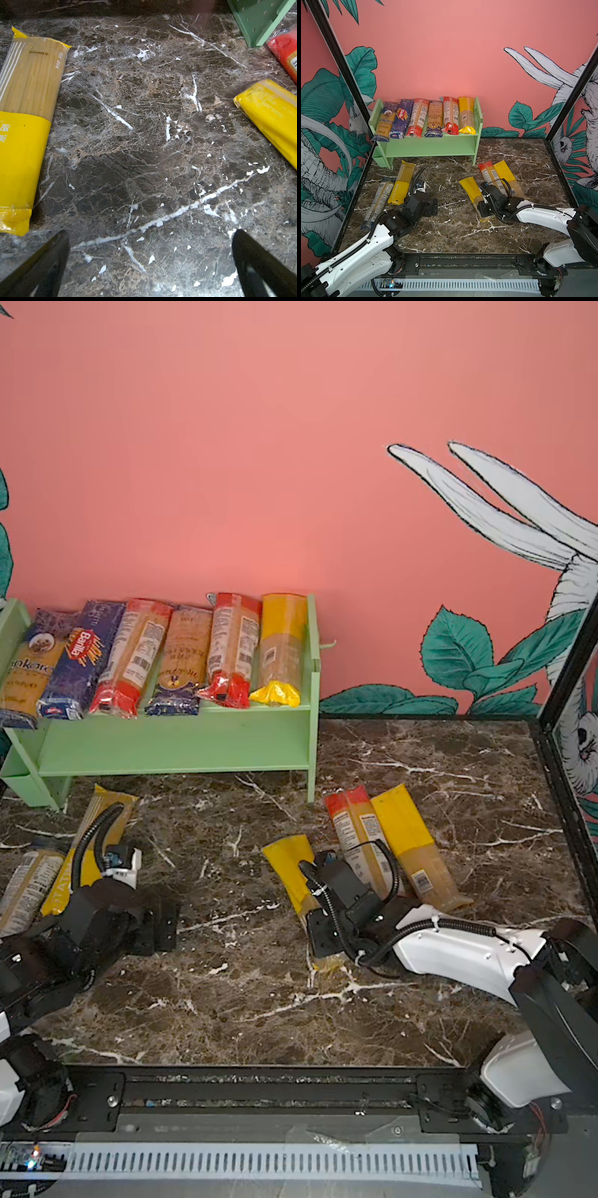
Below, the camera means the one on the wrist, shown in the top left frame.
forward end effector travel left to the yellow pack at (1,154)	10.6 centimetres
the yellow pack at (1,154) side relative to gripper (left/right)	left
